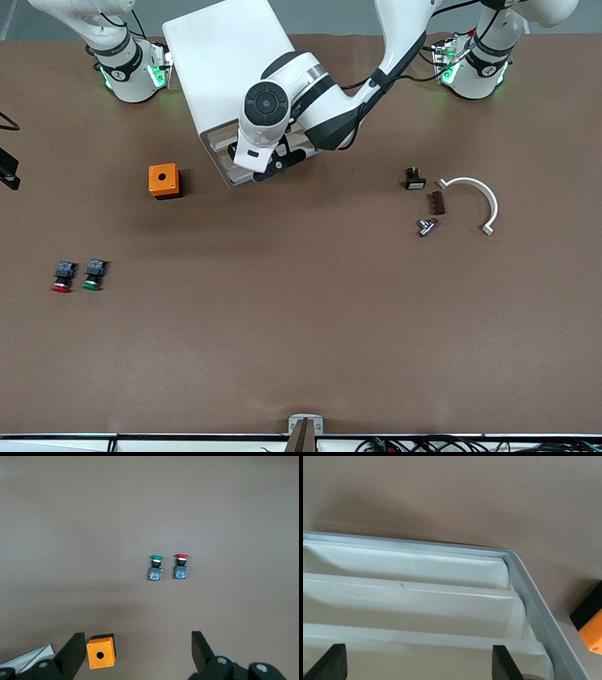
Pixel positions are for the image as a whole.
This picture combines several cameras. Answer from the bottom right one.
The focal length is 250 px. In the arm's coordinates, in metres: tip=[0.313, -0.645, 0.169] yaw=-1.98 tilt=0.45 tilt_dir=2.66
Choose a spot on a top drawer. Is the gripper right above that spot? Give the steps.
Top drawer: at (390, 655)
Where the gripper would land: (431, 548)
Error right in the picture ~ -0.026 m
Error up in the picture ~ -0.021 m
Picture right, in the arm's axes = (cos(yaw), sin(yaw)) = (cos(-1.98), sin(-1.98)) = (-0.398, -0.917)
Picture up, in the arm's axes = (-sin(yaw), cos(yaw)) = (0.917, -0.398)
Move = error right * picture right + error up * picture up = -0.026 * (-0.398, -0.917) + (-0.021) * (0.917, -0.398) = (-0.009, 0.032) m
New position = tip + move = (0.313, -0.645) + (-0.009, 0.032) = (0.304, -0.613) m
Length of the move = sqrt((-0.009)**2 + 0.032**2) = 0.033 m
Lined up (within 0.02 m)? 0.033 >= 0.02, so no
